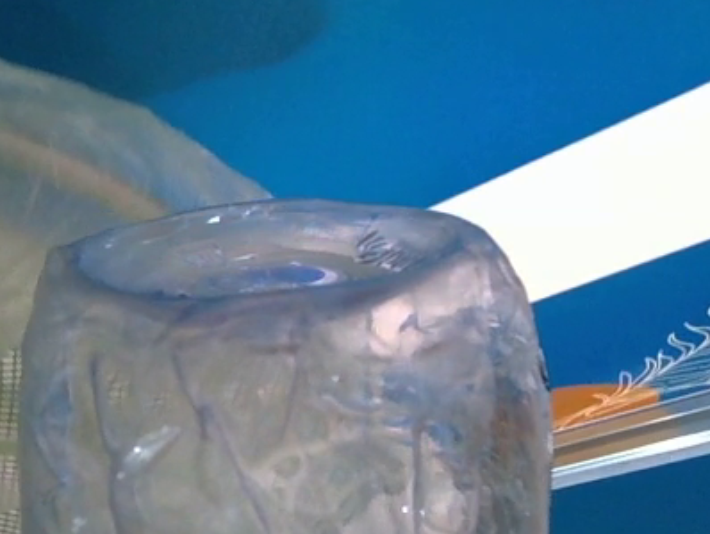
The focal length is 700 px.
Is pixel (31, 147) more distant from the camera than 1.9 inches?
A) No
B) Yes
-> B) Yes
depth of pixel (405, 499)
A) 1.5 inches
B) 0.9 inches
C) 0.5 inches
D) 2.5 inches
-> D) 2.5 inches
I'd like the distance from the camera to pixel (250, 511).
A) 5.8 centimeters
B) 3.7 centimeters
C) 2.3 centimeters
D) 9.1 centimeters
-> A) 5.8 centimeters
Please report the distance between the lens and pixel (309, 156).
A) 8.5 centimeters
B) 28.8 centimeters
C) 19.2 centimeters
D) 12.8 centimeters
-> B) 28.8 centimeters
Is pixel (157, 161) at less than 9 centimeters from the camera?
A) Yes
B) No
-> B) No
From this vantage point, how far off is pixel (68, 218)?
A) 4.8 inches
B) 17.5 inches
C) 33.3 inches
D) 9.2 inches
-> A) 4.8 inches
